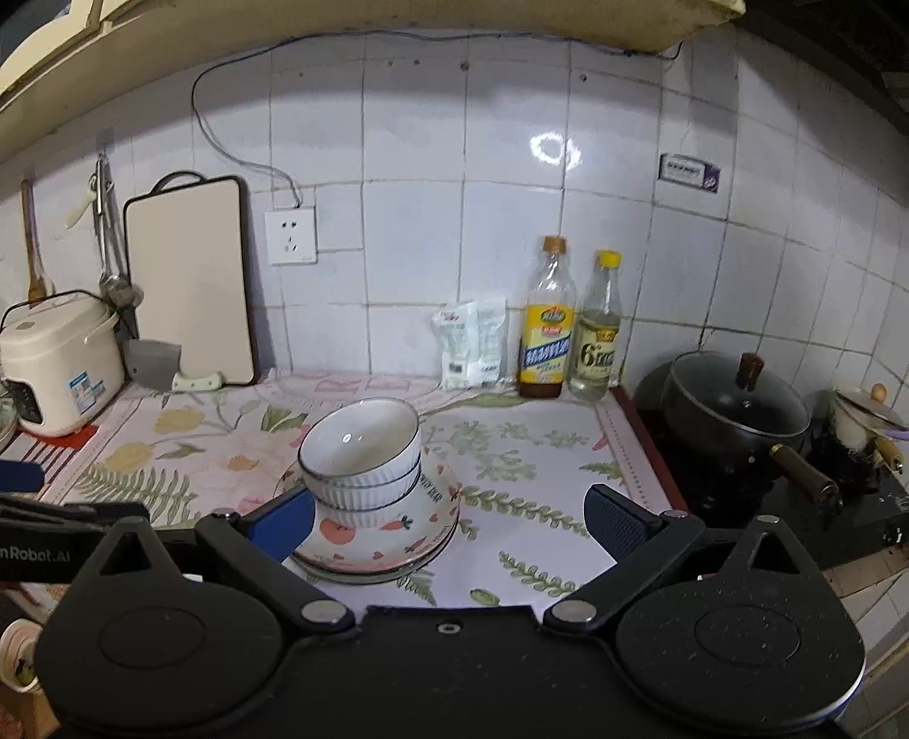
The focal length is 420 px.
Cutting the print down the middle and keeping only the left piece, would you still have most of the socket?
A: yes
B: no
A: yes
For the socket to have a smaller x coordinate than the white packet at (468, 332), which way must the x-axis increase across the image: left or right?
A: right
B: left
A: right
